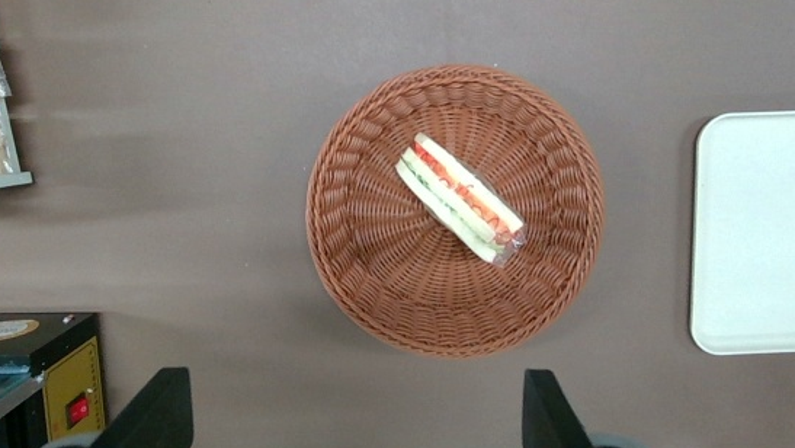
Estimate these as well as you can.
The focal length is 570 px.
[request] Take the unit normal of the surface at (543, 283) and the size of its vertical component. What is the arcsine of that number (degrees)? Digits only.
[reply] 37
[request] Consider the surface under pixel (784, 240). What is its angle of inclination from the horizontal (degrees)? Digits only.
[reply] 0
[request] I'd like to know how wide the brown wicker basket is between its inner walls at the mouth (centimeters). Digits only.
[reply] 27.4
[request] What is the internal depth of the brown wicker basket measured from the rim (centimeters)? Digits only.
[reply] 4.6
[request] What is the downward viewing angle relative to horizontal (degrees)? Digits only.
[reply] 80
